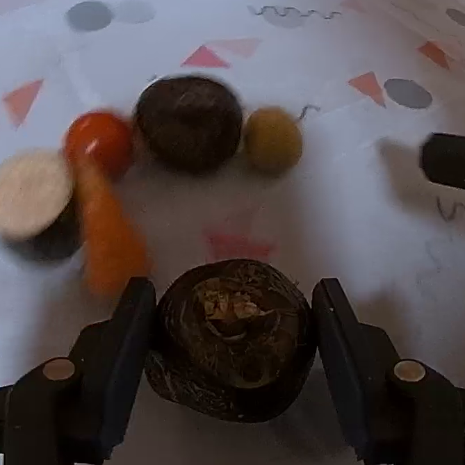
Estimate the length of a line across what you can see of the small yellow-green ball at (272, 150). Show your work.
Actual span ≈ 2.9 cm
Endpoints: (270, 176), (276, 107)
Span in the image = √((276 − 270)² + (176 − 107)²) = 69 px
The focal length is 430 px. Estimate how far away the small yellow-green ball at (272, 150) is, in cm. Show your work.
Depth = focal length × actual span ÷ span in the image = 430 × 2.9 ÷ 69 = 18.1 cm
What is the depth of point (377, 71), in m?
0.246
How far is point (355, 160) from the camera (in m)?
0.194
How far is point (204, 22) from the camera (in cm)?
26.1
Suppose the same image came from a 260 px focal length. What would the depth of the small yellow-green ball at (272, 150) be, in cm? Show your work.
Depth = focal length × actual span ÷ span in the image = 260 × 2.9 ÷ 69 = 10.9 cm
